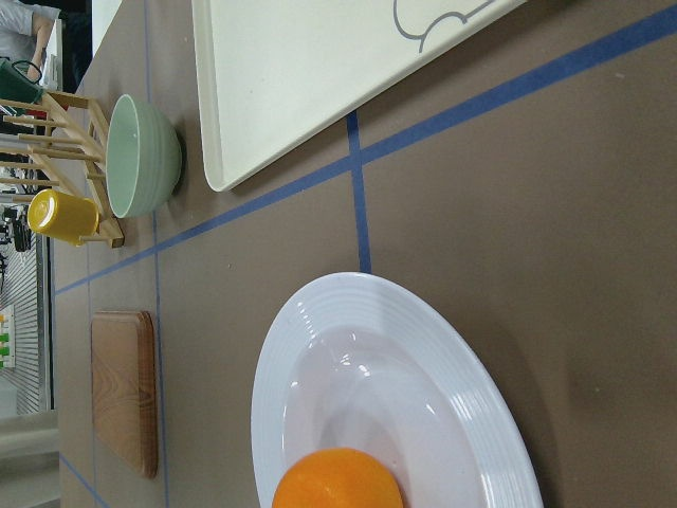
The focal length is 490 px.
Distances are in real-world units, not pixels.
Prompt: How far off is the point at (98, 328) from the point at (263, 163)? Answer in a sentence.
Response: It comes to 56.5 centimeters.

Prompt: how far away is the point at (256, 18) from the point at (464, 165)
Tell me briefly.
Response: Best guess: 26.1 centimeters.

Prompt: The point at (609, 420) is how far from the camera? Answer in a sentence.
Response: It's roughly 19.2 centimeters from the lens.

Prompt: How far away does the point at (647, 369) sit from the point where this was shot? Answer in a sentence.
Response: I'd say 18.2 centimeters.

